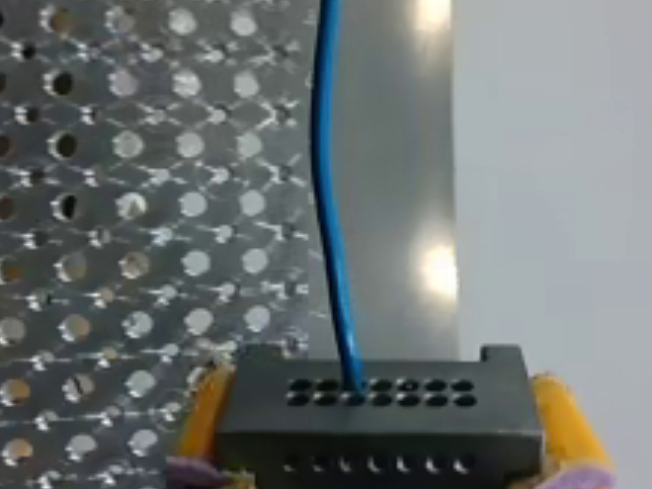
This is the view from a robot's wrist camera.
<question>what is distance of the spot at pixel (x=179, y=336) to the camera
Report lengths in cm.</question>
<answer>The camera is 30.4 cm from the spot at pixel (x=179, y=336).</answer>
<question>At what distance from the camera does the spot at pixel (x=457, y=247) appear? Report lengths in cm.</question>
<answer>I'd estimate 32.2 cm.</answer>
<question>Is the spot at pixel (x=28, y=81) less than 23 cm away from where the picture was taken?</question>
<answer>No.</answer>
